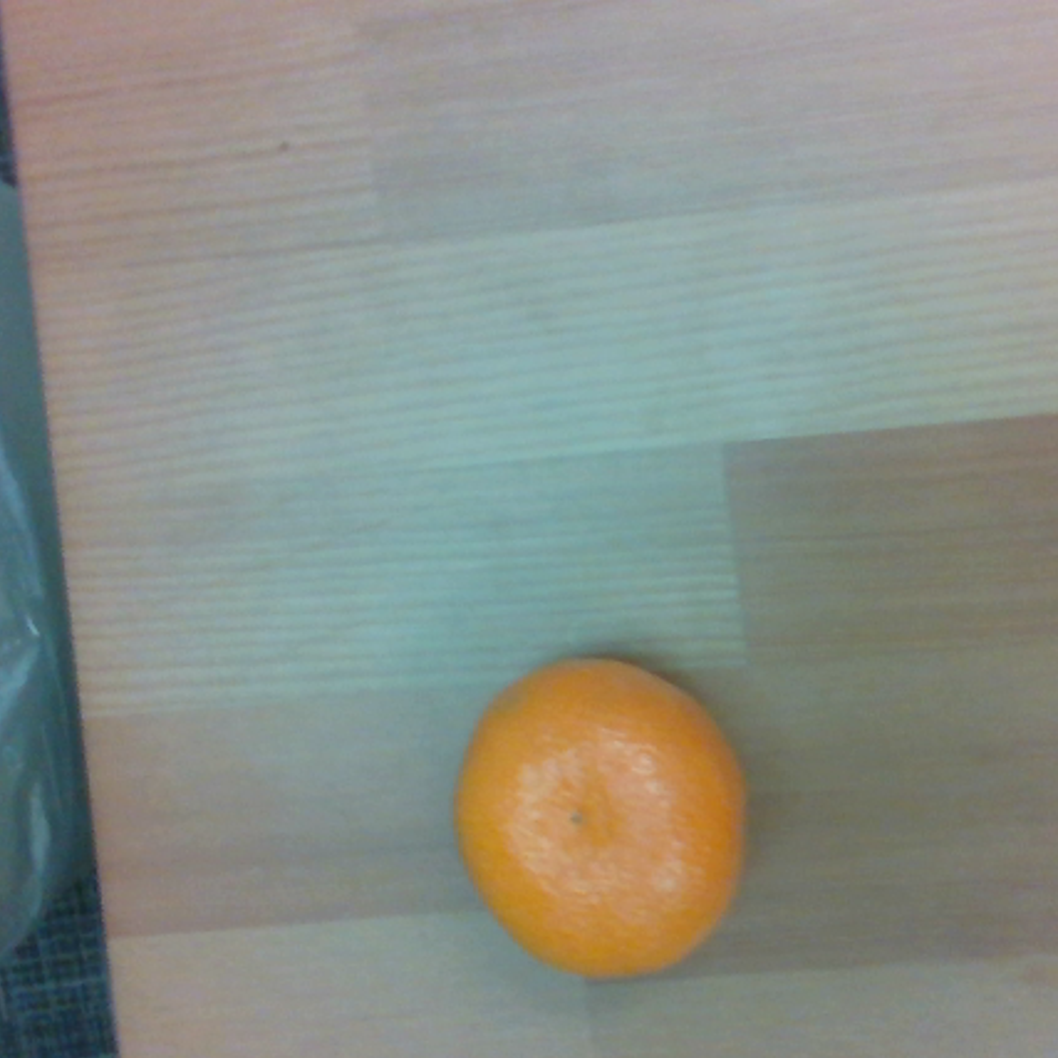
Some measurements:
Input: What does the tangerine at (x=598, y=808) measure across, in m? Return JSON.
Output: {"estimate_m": 0.051}
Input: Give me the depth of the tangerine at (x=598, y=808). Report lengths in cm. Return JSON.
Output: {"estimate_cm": 25.7}
